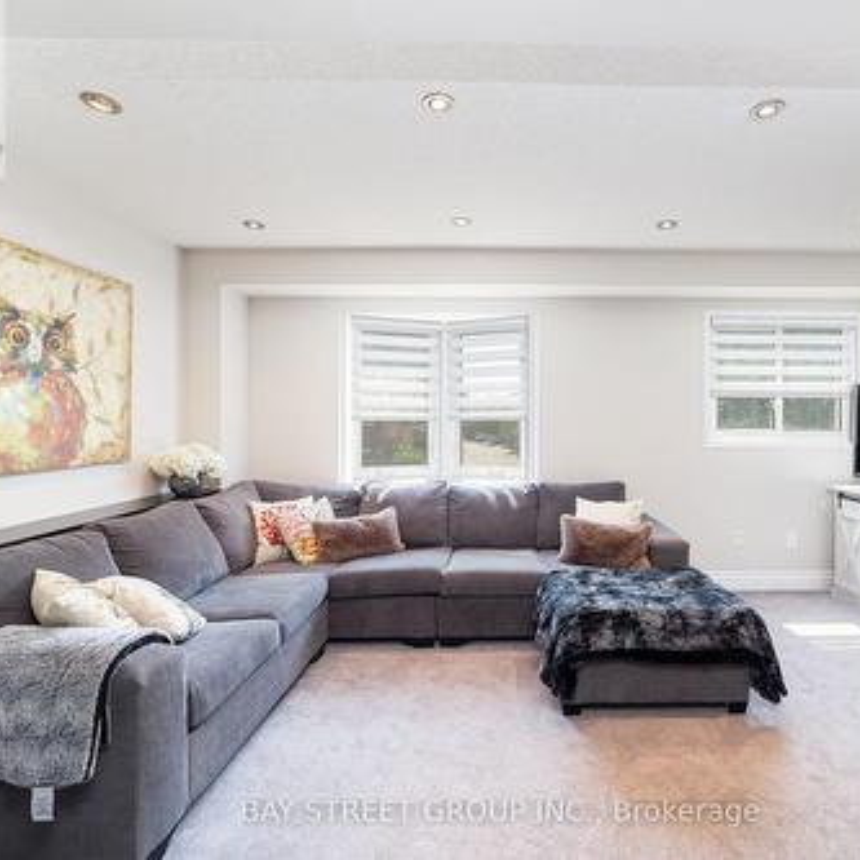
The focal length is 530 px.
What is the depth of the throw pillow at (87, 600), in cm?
188.7
